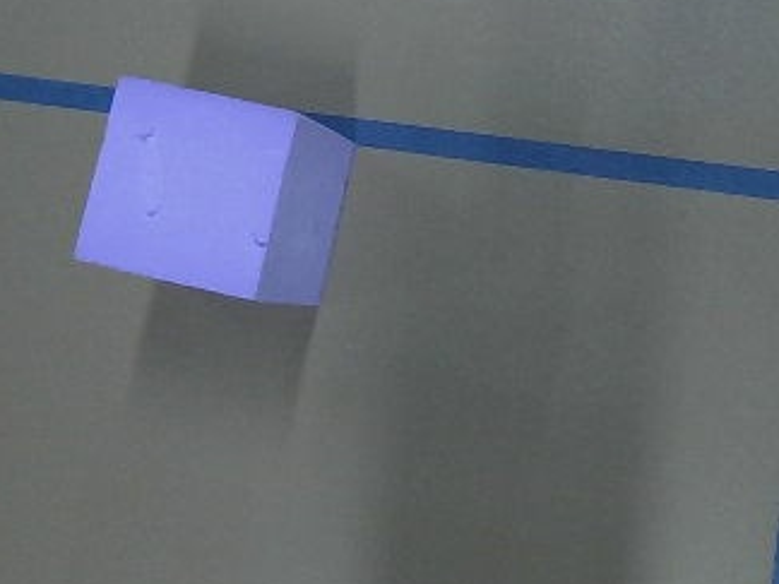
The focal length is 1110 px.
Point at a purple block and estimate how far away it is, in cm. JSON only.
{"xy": [217, 191], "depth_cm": 34.3}
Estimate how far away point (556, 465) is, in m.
0.381
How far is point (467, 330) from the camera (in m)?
0.390
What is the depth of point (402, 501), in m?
0.386
